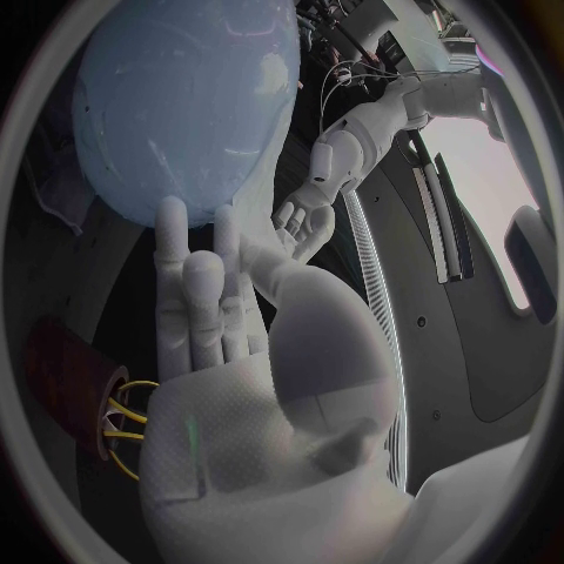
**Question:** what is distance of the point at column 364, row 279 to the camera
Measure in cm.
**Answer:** Around 161.3 centimeters.

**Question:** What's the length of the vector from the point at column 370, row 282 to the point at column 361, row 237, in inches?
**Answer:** Around 19.7 inches.

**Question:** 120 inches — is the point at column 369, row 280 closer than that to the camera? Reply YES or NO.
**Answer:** YES.

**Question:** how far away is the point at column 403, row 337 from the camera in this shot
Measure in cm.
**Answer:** Around 111.8 centimeters.

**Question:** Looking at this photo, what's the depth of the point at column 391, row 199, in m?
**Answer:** Around 1.499 meters.

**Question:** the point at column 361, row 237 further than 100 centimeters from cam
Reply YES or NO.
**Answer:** YES.

